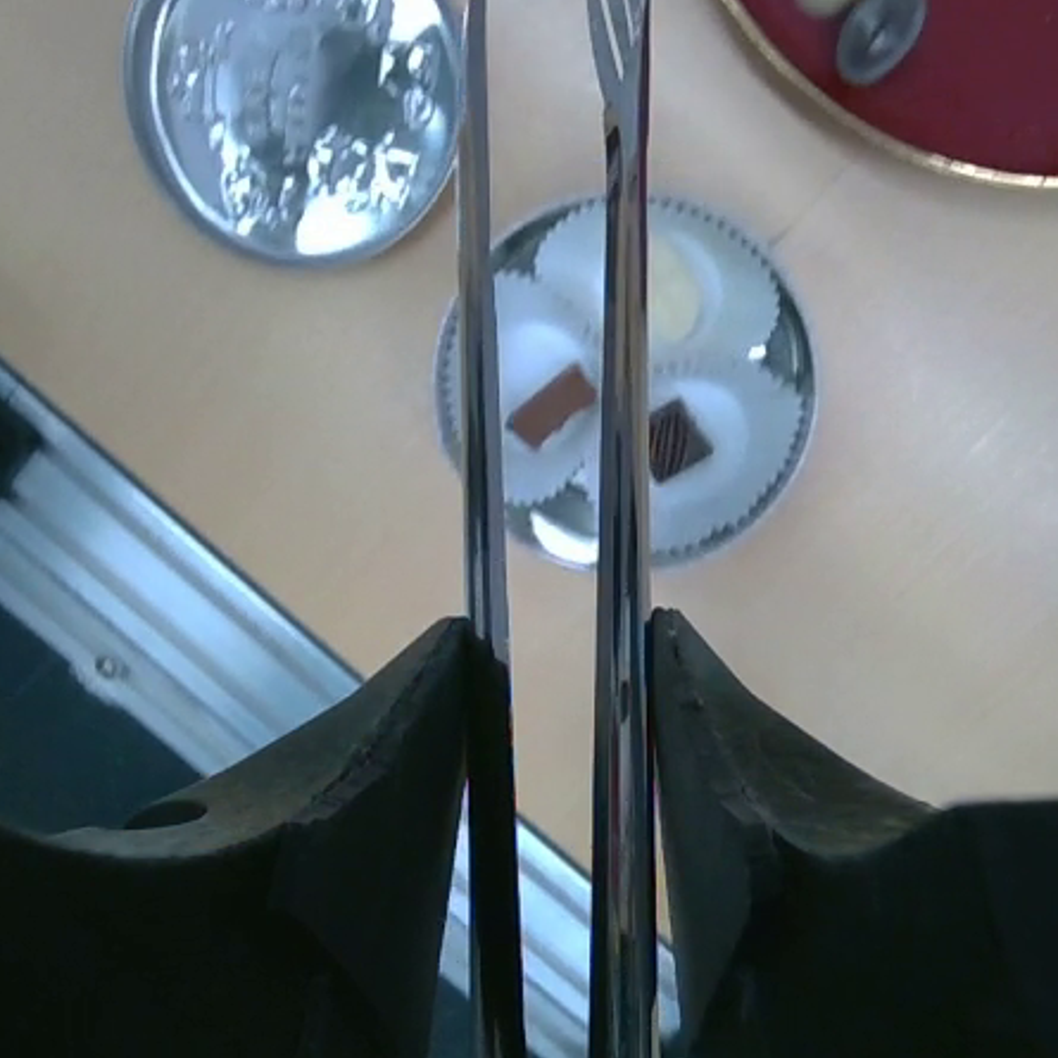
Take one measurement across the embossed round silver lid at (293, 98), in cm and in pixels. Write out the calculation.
True size ~ 13.4 cm
Edges: (127, 98), (457, 98)
Apparent size = 457 - 127 = 330 px
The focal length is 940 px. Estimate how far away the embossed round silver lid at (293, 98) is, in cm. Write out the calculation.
Depth = focal length * true size / apparent size = 940 * 13.4 / 330 = 38.2 cm
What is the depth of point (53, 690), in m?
0.44
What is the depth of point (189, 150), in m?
0.38
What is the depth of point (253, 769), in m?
0.09
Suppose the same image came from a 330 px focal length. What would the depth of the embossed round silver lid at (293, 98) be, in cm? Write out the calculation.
Depth = focal length * true size / apparent size = 330 * 13.4 / 330 = 13.4 cm
